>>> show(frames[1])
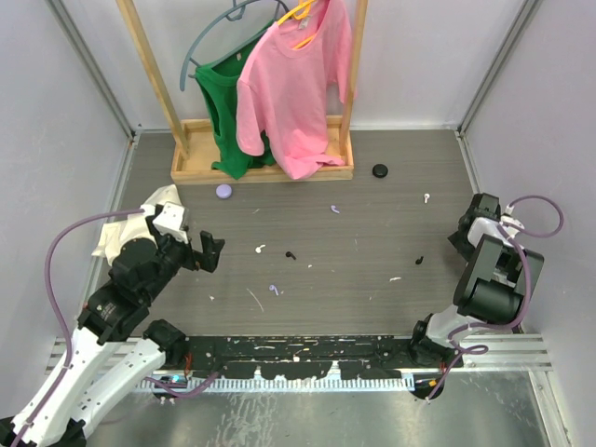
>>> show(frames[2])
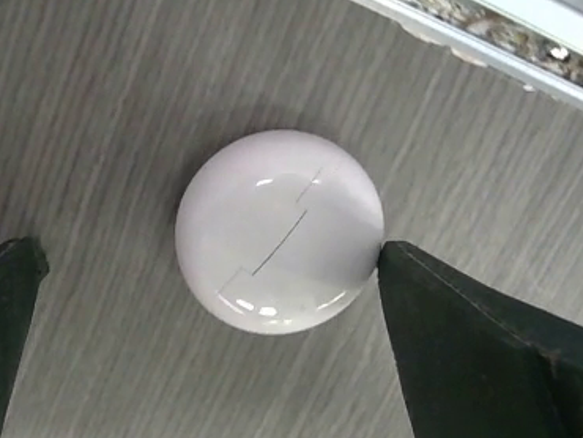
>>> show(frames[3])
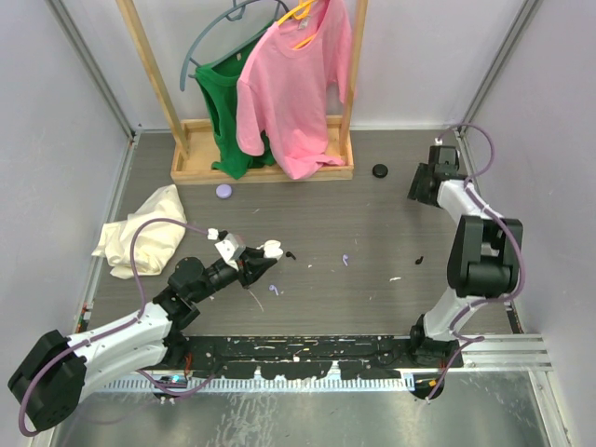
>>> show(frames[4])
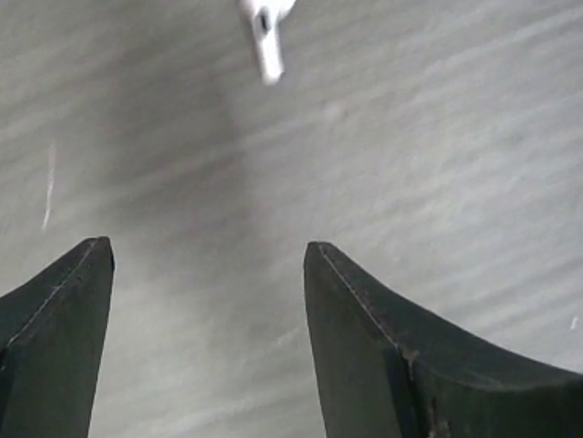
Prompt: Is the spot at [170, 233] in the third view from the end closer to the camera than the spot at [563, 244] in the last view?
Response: Yes

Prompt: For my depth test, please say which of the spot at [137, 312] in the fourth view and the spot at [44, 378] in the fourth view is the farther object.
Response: The spot at [137, 312] in the fourth view

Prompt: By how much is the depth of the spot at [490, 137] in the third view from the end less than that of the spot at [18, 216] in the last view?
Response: 3.4 cm

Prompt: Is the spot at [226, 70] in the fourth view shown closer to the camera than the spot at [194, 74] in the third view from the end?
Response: No

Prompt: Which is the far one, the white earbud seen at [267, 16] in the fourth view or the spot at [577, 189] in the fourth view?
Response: The spot at [577, 189] in the fourth view

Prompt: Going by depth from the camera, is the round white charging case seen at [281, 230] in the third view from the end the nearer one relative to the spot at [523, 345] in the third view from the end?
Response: No

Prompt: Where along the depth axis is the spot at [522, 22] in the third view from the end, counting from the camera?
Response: 17.8 cm

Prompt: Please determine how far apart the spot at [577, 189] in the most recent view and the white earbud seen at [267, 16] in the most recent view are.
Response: 11.9 cm

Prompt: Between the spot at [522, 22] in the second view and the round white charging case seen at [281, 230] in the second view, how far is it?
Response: 9.5 cm

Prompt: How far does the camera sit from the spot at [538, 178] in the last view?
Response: 21.7 cm

